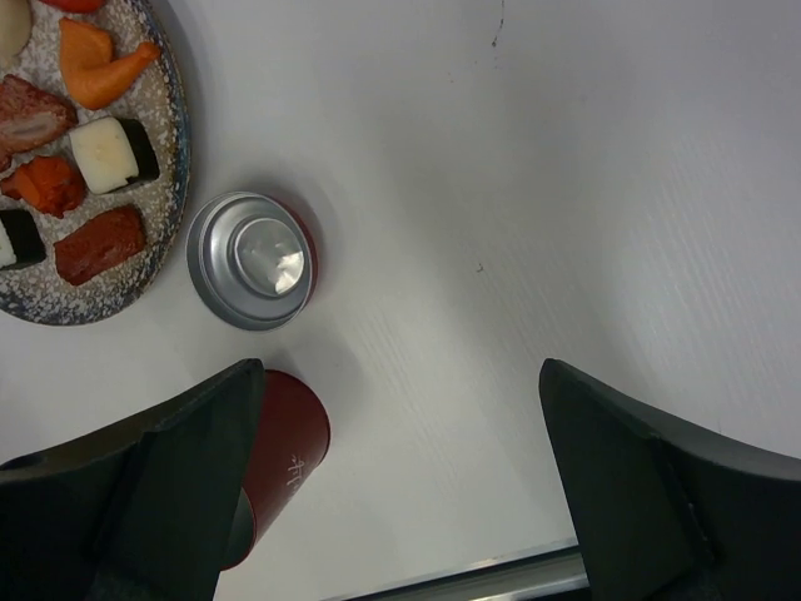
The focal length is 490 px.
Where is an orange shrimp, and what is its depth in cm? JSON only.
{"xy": [95, 80], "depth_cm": 29.4}
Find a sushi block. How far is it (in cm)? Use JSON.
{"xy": [113, 150], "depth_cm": 30.0}
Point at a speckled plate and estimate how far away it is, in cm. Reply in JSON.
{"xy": [34, 294], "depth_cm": 37.2}
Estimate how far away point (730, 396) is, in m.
0.27
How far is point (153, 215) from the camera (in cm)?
32.9
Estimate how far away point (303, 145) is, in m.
0.30
